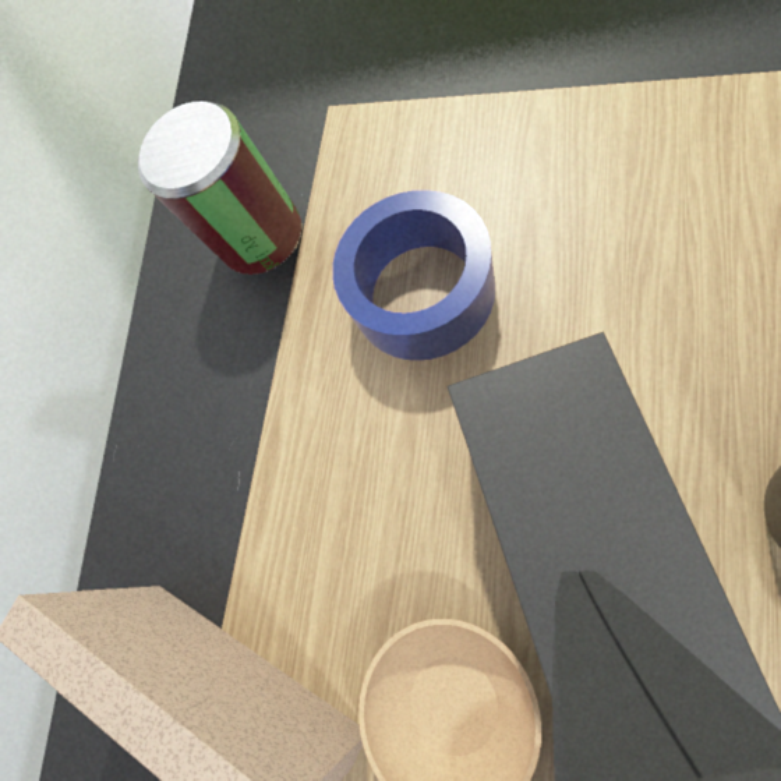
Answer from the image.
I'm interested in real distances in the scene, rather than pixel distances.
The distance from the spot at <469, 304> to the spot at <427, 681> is 22.7cm.
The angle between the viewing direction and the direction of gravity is 22°.
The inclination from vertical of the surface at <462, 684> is 90°.
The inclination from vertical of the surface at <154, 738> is 90°.
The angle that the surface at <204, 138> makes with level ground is 0°.
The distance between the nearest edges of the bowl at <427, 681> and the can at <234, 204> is 28.2cm.
